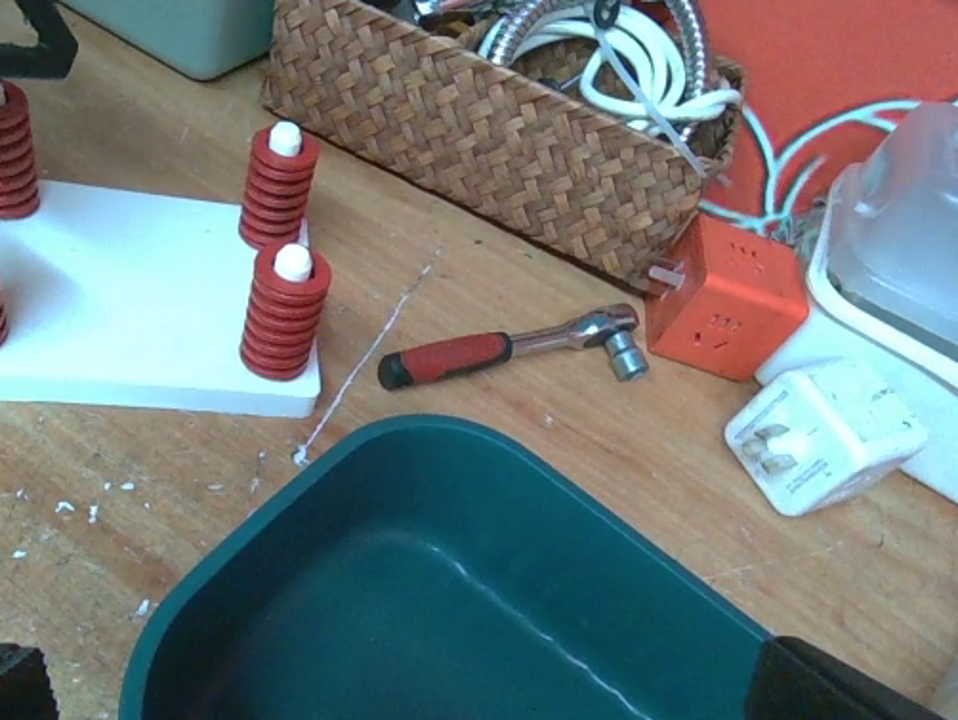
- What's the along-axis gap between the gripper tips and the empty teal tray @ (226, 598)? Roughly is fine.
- Around 4 inches forward.
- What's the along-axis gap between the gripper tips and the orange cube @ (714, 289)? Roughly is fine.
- Around 12 inches forward.
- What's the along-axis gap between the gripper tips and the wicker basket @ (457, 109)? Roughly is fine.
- Around 14 inches forward.
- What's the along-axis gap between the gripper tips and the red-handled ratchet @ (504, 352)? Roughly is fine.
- Around 10 inches forward.
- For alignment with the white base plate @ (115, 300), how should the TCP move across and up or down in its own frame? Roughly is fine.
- Move 5 inches left and 1 inch down.
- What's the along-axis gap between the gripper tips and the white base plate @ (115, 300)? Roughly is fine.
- Around 9 inches forward.
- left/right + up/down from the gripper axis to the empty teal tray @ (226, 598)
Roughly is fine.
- Shift 2 inches left and 3 inches down.
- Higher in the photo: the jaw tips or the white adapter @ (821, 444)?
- In the photo, the white adapter @ (821, 444) appears higher than the jaw tips.
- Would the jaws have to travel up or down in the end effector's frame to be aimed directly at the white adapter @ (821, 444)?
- Move down.
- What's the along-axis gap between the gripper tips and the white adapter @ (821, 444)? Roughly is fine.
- Around 9 inches forward.
